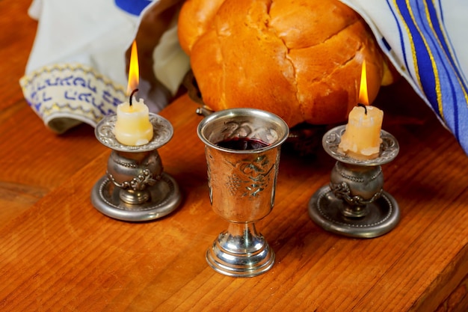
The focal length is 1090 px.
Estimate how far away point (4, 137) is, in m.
1.144
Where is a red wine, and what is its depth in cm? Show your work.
Position in the image: (242, 144)
Endpoints: (216, 144), (269, 144)
Apparent size = 269 − 216 = 53 px
Physical size ≈ 4.4 cm
Distance from the camera = focal length × physical size / apparent size = 1090 × 4.4 / 53 = 90.5 cm
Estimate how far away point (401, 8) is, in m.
1.001
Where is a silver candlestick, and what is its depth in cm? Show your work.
Position in the image: (355, 191)
Endpoints: (345, 126), (352, 236)
Apparent size = √((352 − 345)² + (236 − 126)²) = 110 px
Physical size ≈ 9.7 cm
Distance from the camera = focal length × physical size / apparent size = 1090 × 9.7 / 110 = 96.1 cm
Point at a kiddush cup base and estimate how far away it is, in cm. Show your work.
Position in the image: (241, 254)
Endpoints: (206, 254), (273, 255)
Apparent size = √((273 − 206)² + (255 − 254)²) = 67 px
Physical size ≈ 5.7 cm
Distance from the camera = focal length × physical size / apparent size = 1090 × 5.7 / 67 = 92.7 cm
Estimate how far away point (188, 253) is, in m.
0.944
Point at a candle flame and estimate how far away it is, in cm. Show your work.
Position in the image: (133, 69)
Endpoints: (129, 93), (134, 41)
Apparent size = √((134 − 129)² + (93 − 41)²) = 52 px
Physical size ≈ 4.6 cm
Distance from the camera = focal length × physical size / apparent size = 1090 × 4.6 / 52 = 96.4 cm
